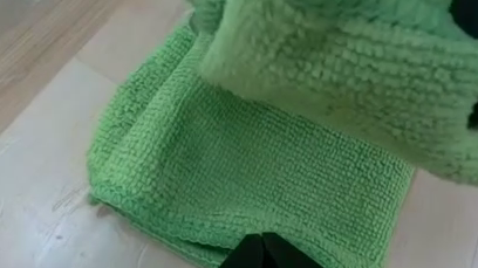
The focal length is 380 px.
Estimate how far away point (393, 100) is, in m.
0.068
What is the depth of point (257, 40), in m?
0.068
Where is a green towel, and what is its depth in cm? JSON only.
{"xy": [213, 167], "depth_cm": 12.2}
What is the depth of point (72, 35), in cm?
14.0
